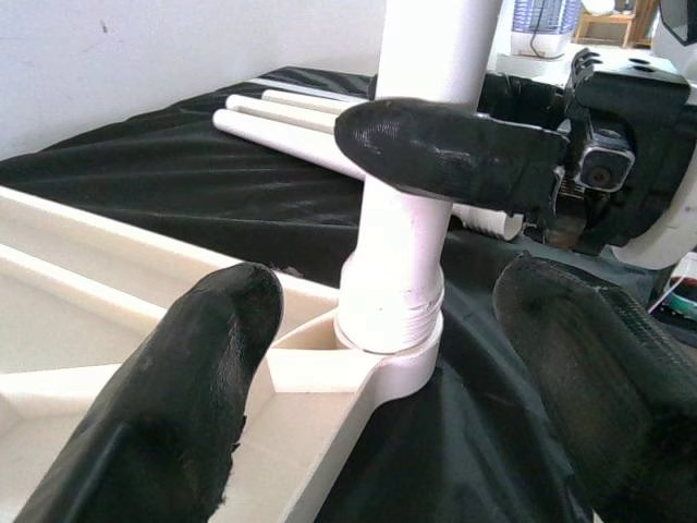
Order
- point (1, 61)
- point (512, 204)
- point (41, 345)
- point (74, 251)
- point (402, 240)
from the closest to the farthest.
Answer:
point (512, 204) → point (402, 240) → point (41, 345) → point (74, 251) → point (1, 61)

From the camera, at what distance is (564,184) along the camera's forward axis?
13.0 cm

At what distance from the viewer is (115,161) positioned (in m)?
0.456

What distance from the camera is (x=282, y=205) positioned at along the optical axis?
37.5 centimetres

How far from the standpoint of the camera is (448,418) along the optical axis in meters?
0.217

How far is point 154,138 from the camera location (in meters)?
0.498

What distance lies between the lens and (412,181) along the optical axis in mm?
128

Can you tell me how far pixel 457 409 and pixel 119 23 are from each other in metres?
0.591

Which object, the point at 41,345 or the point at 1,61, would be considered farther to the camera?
the point at 1,61

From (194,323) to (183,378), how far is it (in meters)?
0.011

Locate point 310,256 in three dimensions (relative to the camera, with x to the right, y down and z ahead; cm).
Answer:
(-2.9, -0.2, 31.4)

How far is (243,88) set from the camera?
0.653 meters

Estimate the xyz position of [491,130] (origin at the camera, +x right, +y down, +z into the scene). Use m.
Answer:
(0.038, -0.035, 0.119)

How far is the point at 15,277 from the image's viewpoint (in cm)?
28.1

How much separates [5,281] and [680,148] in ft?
1.150

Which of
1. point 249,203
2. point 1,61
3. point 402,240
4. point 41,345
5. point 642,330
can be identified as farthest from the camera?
point 1,61

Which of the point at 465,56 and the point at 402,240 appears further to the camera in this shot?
the point at 402,240

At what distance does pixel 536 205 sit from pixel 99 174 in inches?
17.12

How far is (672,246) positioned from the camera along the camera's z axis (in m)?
0.131

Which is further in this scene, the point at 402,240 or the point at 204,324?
the point at 402,240

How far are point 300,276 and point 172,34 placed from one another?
48.1 centimetres

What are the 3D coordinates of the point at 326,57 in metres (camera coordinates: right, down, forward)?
(-0.047, -0.370, 0.805)

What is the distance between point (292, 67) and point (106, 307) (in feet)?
2.010
